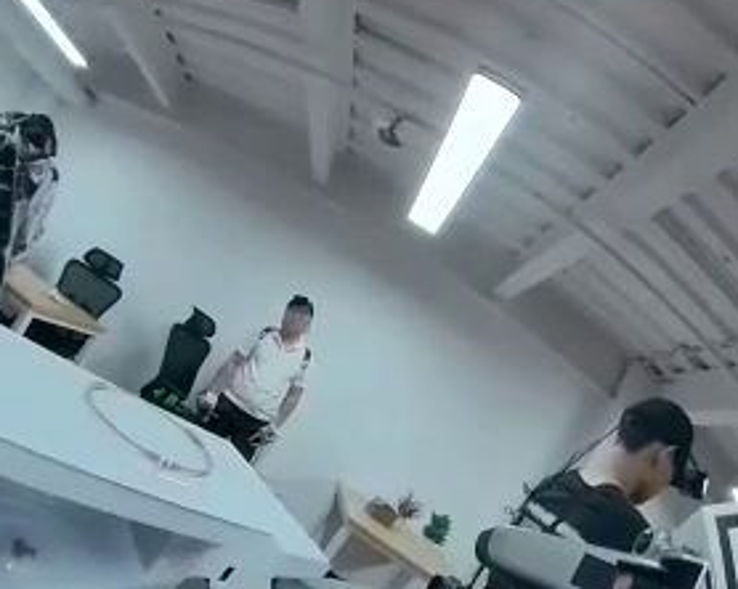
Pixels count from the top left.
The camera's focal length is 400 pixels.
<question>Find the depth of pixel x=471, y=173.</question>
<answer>191.2cm, roughly.</answer>
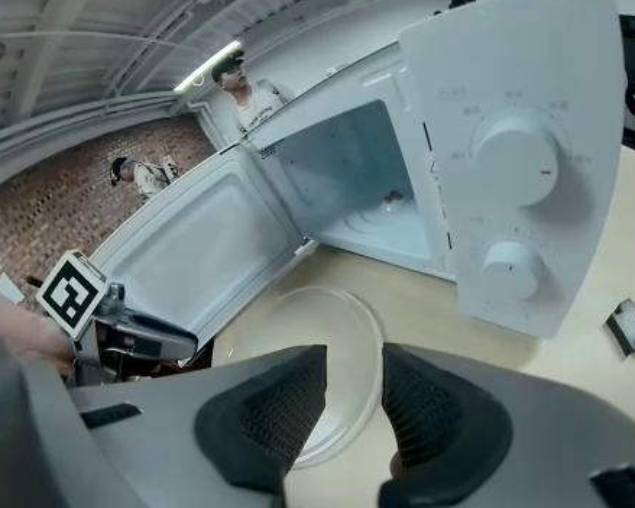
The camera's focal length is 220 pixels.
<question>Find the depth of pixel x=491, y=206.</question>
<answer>9.8cm, roughly.</answer>
